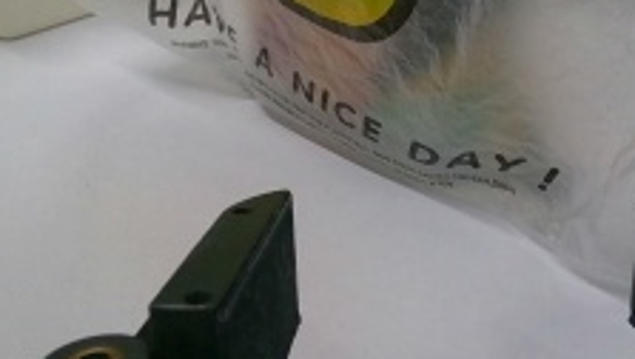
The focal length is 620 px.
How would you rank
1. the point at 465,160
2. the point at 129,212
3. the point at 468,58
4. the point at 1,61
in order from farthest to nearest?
1. the point at 1,61
2. the point at 129,212
3. the point at 465,160
4. the point at 468,58

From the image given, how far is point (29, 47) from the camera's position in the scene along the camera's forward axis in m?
0.40

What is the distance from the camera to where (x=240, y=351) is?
7.4 centimetres

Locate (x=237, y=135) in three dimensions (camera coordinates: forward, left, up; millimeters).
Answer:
(299, 36, 21)

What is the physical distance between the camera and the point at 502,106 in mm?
190

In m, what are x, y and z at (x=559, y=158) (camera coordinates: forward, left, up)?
(0.188, -0.077, 0.007)

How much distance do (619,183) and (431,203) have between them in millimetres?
82

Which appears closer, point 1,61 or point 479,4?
point 479,4

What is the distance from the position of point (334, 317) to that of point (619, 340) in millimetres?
91

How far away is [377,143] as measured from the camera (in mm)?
246

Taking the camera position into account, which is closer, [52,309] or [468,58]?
[468,58]

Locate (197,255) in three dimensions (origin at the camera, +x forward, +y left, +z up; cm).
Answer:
(8.3, 1.5, -1.0)

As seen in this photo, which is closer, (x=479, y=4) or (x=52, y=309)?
(x=479, y=4)

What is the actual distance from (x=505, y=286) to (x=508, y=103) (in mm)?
62

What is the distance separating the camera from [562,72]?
169 mm

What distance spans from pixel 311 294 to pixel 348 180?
6.5 cm

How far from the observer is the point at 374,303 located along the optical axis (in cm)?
20.5

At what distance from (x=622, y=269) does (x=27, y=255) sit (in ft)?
0.69

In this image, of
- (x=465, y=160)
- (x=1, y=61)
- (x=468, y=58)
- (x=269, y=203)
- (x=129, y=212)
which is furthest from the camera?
(x=1, y=61)

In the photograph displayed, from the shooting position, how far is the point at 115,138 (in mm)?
305

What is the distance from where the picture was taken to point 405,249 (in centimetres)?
22.4

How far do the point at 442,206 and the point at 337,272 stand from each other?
0.05 m

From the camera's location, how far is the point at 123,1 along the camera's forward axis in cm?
30.6
